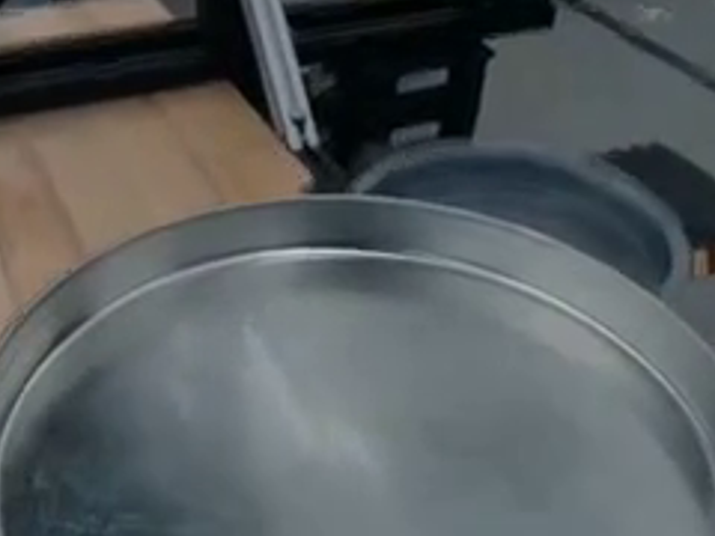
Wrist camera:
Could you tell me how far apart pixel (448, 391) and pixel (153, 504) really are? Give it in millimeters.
34 millimeters

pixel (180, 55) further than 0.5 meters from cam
yes

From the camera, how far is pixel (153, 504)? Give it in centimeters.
9.2 centimeters

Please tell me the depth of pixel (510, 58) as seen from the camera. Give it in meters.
2.864 meters

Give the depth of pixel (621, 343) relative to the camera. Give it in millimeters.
108 millimeters

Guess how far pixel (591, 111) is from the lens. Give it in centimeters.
261.3 centimeters

